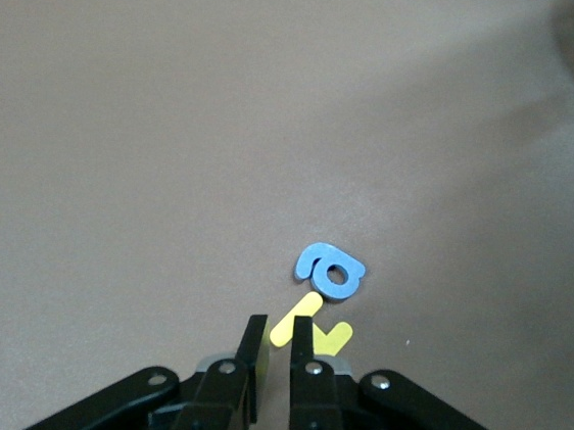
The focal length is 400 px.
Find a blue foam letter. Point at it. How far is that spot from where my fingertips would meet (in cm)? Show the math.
Where the fingertips would meet: pixel (280, 351), depth ≈ 16.4 cm
Blue foam letter: pixel (329, 271), depth ≈ 20.7 cm
Forward = object depth - fingertip depth = 20.7 - 16.4 = 4.3 cm
Right of the fingertips ≈ 2.3 cm
Down from the fingertips ≈ -2.6 cm
Distance = √(forward² + right² + down²) = √(4.3² + 2.3² + (-2.6)²) = 5.5 cm
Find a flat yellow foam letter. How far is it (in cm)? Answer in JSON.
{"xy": [283, 333], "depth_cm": 19.1}
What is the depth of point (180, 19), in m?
0.254
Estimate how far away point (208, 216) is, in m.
0.210
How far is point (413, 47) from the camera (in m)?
0.272
